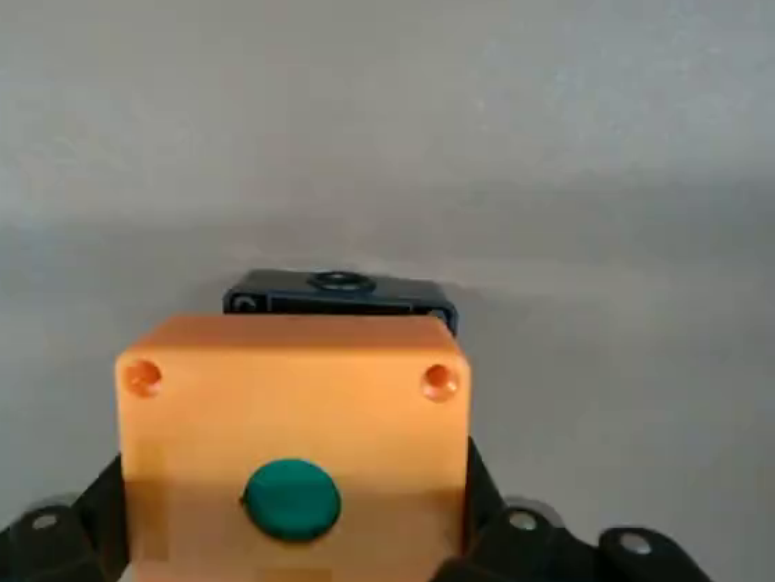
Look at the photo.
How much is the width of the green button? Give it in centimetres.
2.0 centimeters.
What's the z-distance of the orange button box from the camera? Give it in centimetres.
11.5 centimeters.
